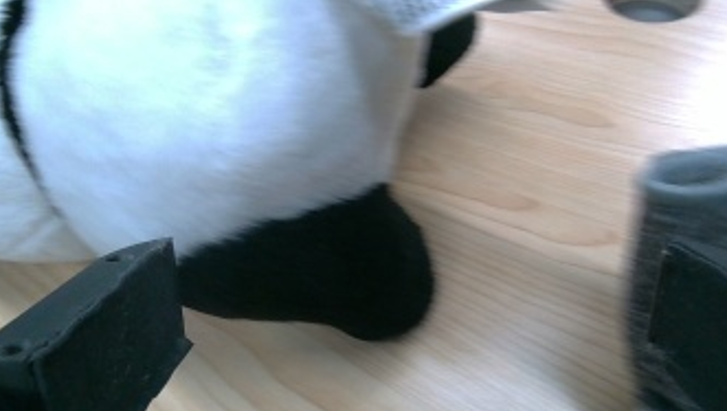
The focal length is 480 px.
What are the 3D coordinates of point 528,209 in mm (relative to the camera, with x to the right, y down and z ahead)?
(68, 2, 195)

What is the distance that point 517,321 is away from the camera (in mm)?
168

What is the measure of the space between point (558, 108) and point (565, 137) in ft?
0.06

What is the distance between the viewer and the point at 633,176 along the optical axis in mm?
196

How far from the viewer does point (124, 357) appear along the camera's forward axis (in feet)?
0.24

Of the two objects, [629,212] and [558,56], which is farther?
[558,56]

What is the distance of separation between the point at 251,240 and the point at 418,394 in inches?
3.04

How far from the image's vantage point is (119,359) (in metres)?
0.07

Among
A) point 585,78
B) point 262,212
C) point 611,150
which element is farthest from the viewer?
point 585,78

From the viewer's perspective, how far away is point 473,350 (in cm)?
16.4

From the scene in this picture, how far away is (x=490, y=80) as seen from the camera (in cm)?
24.6

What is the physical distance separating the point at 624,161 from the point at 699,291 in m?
0.14

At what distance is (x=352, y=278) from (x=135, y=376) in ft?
0.26

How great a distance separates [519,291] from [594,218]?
45 millimetres

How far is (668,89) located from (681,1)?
8.1cm

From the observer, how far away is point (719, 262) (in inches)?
2.87

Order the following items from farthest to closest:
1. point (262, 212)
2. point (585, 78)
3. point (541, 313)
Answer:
point (585, 78)
point (541, 313)
point (262, 212)

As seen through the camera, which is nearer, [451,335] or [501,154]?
[451,335]

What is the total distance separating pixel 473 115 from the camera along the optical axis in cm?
23.3

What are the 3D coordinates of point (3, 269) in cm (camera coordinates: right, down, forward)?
(-17.0, 3.0, 22.6)

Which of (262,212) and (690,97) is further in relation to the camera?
(690,97)

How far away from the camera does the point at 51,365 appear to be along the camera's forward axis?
5.7 centimetres

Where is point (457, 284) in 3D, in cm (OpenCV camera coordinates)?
(3.6, 3.0, 18.0)
